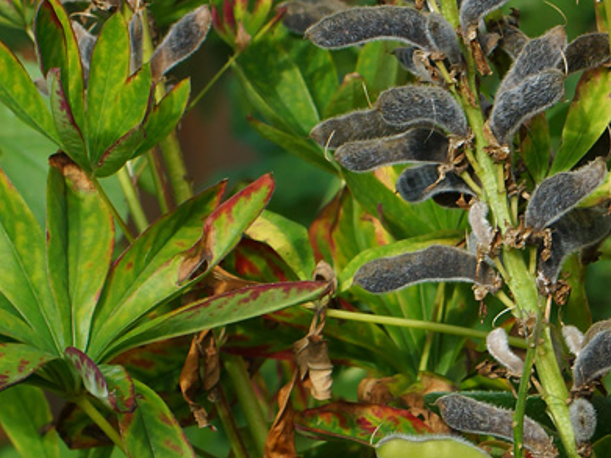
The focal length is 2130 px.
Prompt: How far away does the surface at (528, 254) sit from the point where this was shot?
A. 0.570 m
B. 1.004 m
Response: A

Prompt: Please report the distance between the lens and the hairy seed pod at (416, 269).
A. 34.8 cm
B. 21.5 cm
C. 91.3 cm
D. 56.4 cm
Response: D

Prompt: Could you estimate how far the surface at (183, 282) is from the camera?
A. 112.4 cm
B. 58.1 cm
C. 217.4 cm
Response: B

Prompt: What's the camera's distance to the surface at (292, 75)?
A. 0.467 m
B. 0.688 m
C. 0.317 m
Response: B

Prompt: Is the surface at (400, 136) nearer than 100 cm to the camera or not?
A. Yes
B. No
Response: A

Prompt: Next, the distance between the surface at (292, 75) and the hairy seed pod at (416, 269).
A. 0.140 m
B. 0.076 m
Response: A

